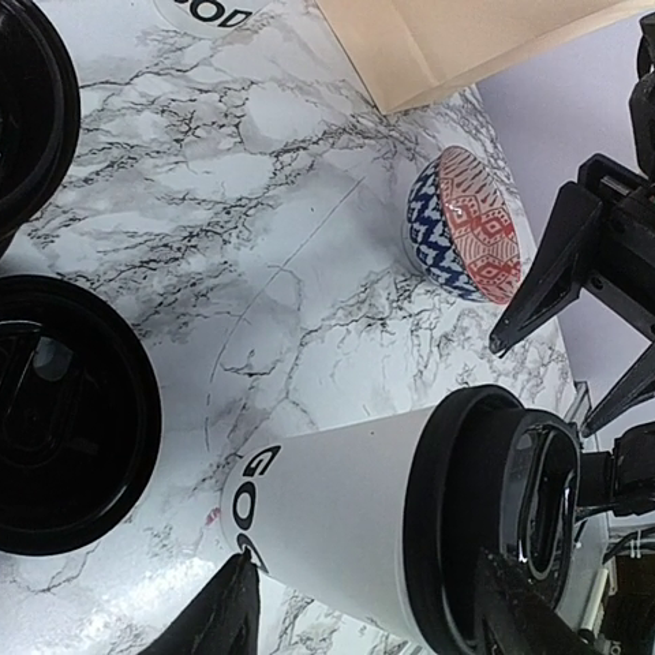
If someone denied that the black lid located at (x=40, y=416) is farther from the camera than the top cup, would they be right or wrong? Right
To widen the gap between the black lid and the top cup by moving only the black lid, should it be shoved left or right in the image? Left
Always grabbing the rightmost remaining item in view, which of the top cup or the black lid gets picked second? The black lid
Using the usual image convention with the origin at the top-left corner, which has a smaller row index: the top cup or the black lid? The top cup
If a scanner read this picture from top to bottom, which of the top cup or the black lid would get scanned last? The black lid
